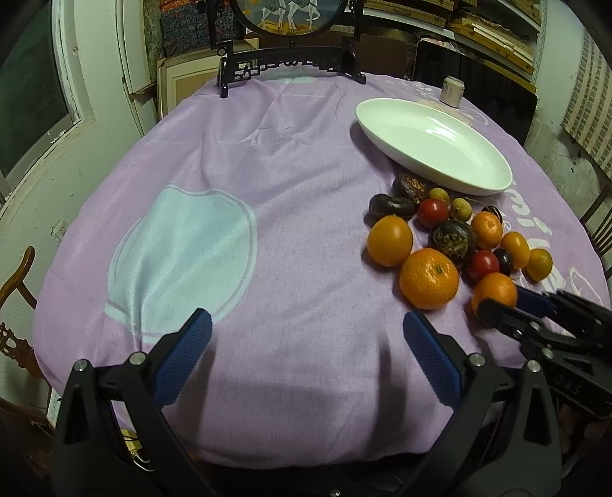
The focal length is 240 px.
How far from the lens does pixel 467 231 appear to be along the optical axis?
0.160m

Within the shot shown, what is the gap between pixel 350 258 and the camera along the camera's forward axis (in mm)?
179

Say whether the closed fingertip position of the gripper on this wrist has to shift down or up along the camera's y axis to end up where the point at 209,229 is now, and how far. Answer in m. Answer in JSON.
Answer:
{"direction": "up", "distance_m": 0.045}

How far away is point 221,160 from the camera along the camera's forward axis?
254 mm

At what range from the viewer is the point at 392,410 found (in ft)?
0.346

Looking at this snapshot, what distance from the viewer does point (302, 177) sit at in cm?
23.5

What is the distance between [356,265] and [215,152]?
0.222 meters

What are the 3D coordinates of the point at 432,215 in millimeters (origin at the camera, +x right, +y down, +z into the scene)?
(114, -24, 189)

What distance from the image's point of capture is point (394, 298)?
0.158 meters

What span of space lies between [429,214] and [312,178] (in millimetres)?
121

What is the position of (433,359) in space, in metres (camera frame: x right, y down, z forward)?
(0.051, 0.047, 0.075)

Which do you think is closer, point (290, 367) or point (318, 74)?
point (290, 367)

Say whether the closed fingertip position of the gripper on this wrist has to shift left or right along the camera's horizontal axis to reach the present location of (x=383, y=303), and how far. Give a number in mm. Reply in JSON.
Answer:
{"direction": "right", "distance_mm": 55}

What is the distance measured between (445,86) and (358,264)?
0.662m

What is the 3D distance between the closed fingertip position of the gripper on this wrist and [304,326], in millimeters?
23

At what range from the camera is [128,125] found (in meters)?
0.931

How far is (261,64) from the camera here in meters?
0.470

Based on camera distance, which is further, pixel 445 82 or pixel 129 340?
pixel 445 82

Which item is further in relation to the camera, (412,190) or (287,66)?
(287,66)

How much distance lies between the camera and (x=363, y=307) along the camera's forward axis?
0.153 meters

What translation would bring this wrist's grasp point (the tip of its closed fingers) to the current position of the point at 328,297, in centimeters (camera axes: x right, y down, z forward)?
(1.6, 0.3, 2.7)

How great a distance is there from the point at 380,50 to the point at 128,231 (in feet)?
4.545

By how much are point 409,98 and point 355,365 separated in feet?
2.011

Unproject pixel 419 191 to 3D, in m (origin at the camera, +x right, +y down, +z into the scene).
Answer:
(0.111, -0.050, 0.210)

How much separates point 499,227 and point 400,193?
11.3cm

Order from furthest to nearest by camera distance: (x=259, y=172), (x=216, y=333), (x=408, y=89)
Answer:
(x=408, y=89), (x=259, y=172), (x=216, y=333)

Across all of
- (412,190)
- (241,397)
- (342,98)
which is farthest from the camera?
(342,98)
